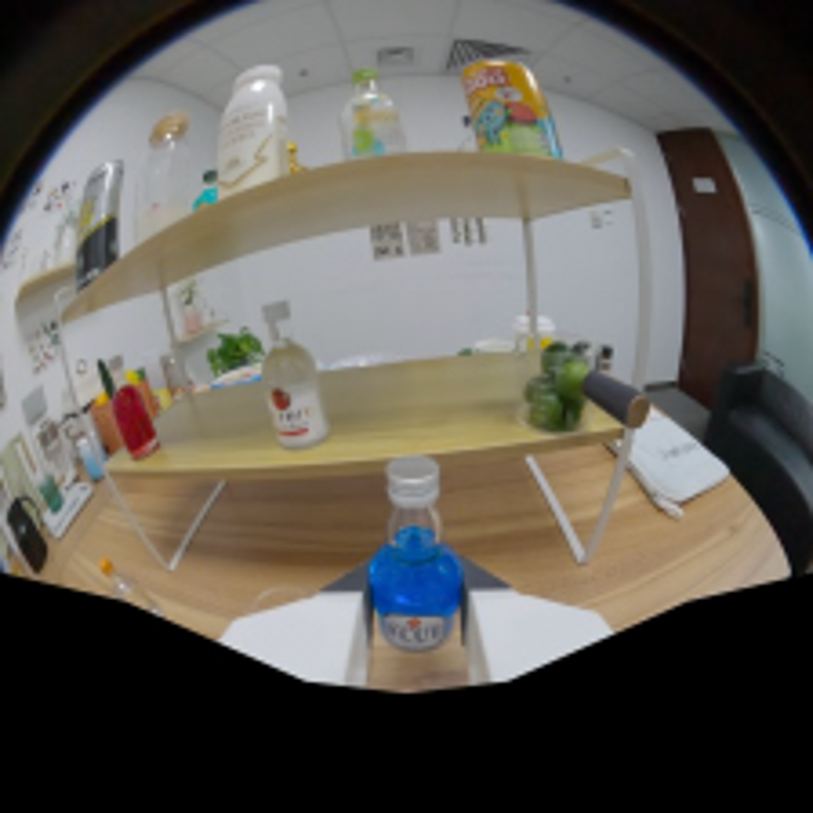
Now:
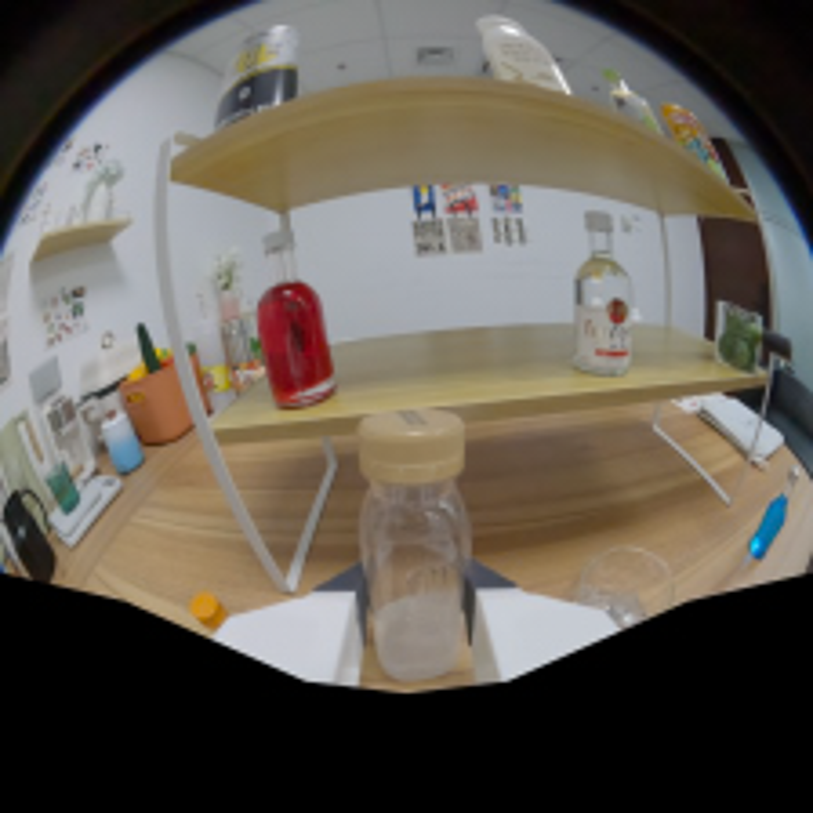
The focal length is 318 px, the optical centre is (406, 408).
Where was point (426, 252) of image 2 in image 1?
[383, 255]
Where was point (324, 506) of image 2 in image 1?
[207, 513]
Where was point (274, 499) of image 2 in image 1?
[180, 505]
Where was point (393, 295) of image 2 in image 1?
[352, 300]
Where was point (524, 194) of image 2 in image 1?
hidden
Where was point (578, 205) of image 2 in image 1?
hidden
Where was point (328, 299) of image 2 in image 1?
[291, 305]
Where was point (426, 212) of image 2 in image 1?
hidden
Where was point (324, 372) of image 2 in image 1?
[144, 438]
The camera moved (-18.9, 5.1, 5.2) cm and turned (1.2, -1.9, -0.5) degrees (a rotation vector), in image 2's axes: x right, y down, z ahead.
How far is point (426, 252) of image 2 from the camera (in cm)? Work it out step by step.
Match in image 1: (383, 255)
Lens distortion: too large to triangulate
Estimated depth ≈ 176.1 cm
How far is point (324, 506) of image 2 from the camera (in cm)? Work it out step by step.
Match in image 1: (207, 513)
Lens distortion: too large to triangulate
Estimated depth ≈ 33.2 cm
